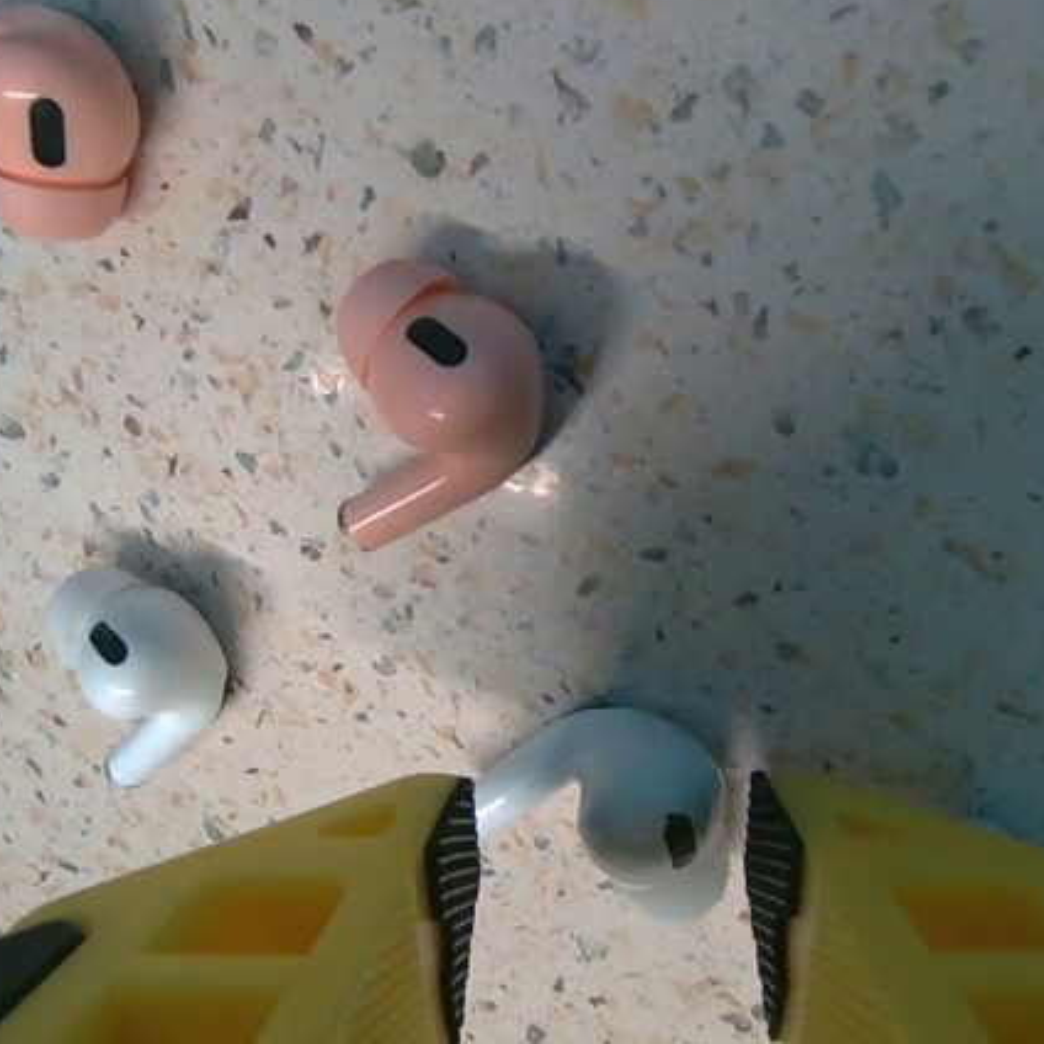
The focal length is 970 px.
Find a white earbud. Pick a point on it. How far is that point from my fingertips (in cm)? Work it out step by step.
Where the fingertips would meet: pixel (611, 821), depth ≈ 9.3 cm
White earbud: pixel (146, 661), depth ≈ 10.7 cm
Forward = object depth - fingertip depth = 10.7 - 9.3 = 1.4 cm
Right of the fingertips ≈ -5.2 cm
Down from the fingertips ≈ -1.2 cm
Straight-line distance = √(forward² + right² + down²) = √(1.4² + (-5.2)² + (-1.2)²) = 5.5 cm
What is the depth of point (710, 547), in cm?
9.3
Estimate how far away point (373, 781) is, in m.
0.119
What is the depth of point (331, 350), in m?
0.101
